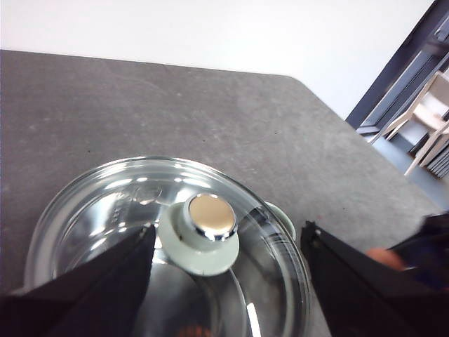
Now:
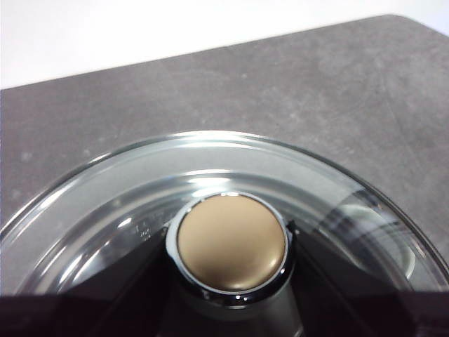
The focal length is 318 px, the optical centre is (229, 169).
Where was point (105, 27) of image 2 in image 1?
[61, 18]
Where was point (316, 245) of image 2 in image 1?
on the gripper
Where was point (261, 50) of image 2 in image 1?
[194, 76]
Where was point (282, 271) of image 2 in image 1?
moved
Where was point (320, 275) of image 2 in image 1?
on the gripper
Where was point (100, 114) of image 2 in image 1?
[44, 96]
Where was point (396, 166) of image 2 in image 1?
[282, 188]
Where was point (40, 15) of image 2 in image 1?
out of view
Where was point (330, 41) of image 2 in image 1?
[246, 85]
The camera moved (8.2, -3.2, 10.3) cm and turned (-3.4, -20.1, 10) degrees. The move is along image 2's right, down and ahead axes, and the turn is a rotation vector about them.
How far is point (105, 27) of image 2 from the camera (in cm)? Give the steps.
Match in image 1: (61, 18)
Lens distortion: small
Corrected for the turn = (61, 18) rotated by (3.4, 20.1, -10) degrees = (161, 34)
Parallax in x = 161 − 105 = 56 px
Pixels from centre = 161 − 229 = -68 px
Depth = (focal length × move right − pixels from centre × move ahead) / parallax = (318 × 8.2 − (-68) × 10.3) / 56 = (2607.6 − (-700.4)) / 56 = 3308 / 56 = 59.1 cm
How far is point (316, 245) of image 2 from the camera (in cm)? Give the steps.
Match in image 1: it moves with the camera, so can't triangulate
Estimated depth ≈ 10.6 cm
